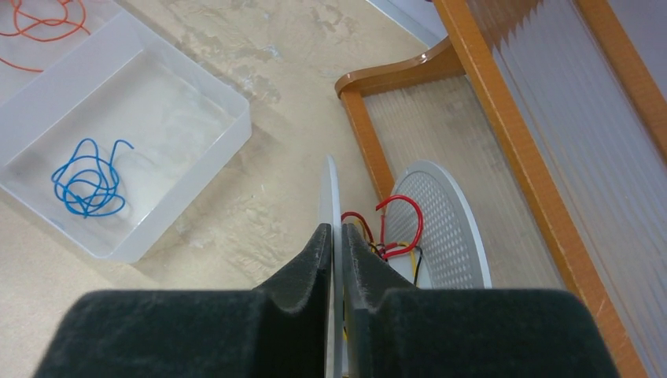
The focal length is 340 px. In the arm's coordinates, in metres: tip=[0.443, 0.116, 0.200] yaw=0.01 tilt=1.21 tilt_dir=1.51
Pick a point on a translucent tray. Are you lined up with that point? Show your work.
Translucent tray: at (126, 90)
Spot straight below the gripper: (303, 269)
Error right in the picture ≈ -0.183 m
Error up in the picture ≈ 0.170 m
Picture right, in the arm's axes = (cos(yaw), sin(yaw)) = (cos(0.01), sin(0.01)) = (1.000, 0.010)
Picture up, in the arm's axes = (-sin(yaw), cos(yaw)) = (-0.010, 1.000)
Move = error right · picture right + error up · picture up = -0.183 · (1.000, 0.010) + 0.170 · (-0.010, 1.000) = (-0.185, 0.168) m
New position = tip + move = (0.443, 0.116) + (-0.185, 0.168) = (0.258, 0.284) m
Length of the move = √((-0.185)² + 0.168²) = 0.250 m
Lined up (within 0.02 m)? 0.250 ≥ 0.02, so no
